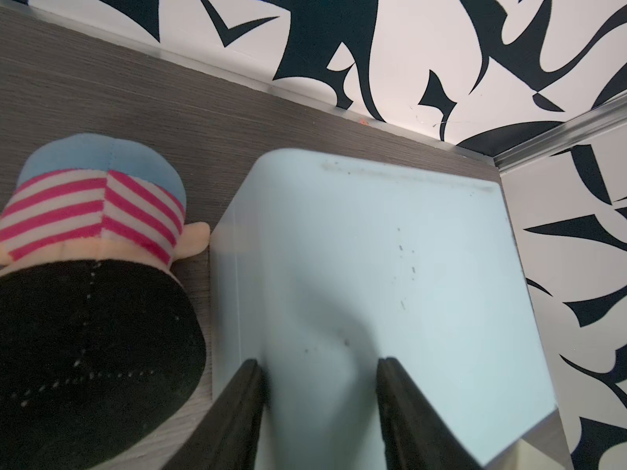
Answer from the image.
- Give me the depth of the surface at (416,121).
- Roughly 0.446 meters.
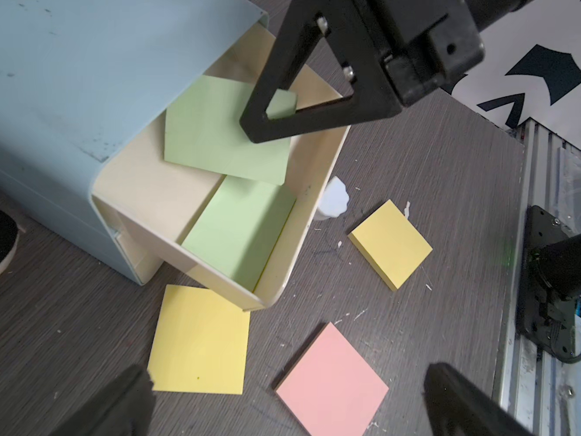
- Give me the depth of the surface at (533,341).
- Roughly 0.354 meters.
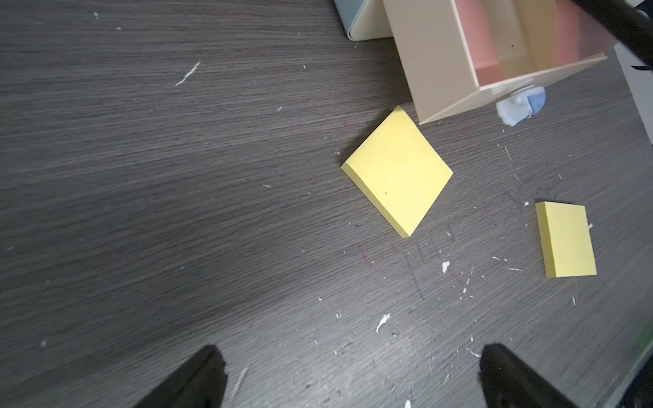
- Give me the depth of the surface at (102,238).
- Roughly 0.158 meters.
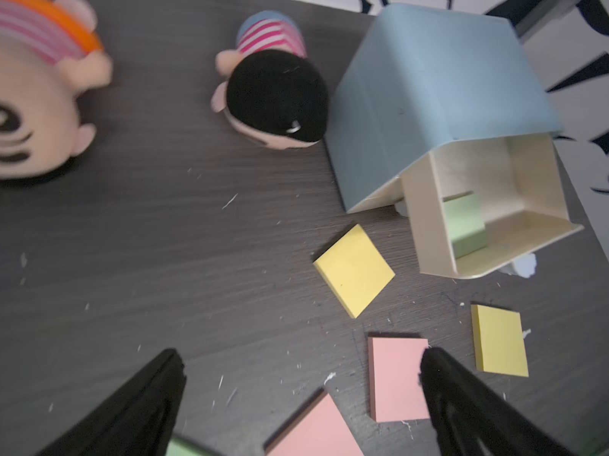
- Give me the depth of the surface at (80,63).
- Roughly 0.227 meters.
